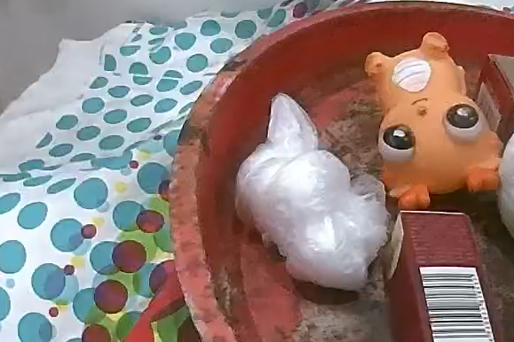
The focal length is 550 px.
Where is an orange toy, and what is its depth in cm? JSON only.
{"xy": [429, 132], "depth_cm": 21.7}
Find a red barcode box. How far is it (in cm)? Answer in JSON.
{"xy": [444, 305], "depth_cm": 17.2}
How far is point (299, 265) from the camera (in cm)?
19.8
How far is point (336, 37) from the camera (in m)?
0.290
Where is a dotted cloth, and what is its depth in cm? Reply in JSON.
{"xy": [29, 252], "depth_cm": 36.1}
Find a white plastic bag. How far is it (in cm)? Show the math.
Position in the image: (312, 207)
Opposite edges: (254, 151), (372, 264)
Size in the image = √((372 − 254)² + (264 − 151)²) = 163 px
Physical size ≈ 6.2 cm
Distance from the camera = focal length × physical size / size in the image = 550 × 6.2 / 163 = 20.9 cm
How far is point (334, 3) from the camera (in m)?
0.469
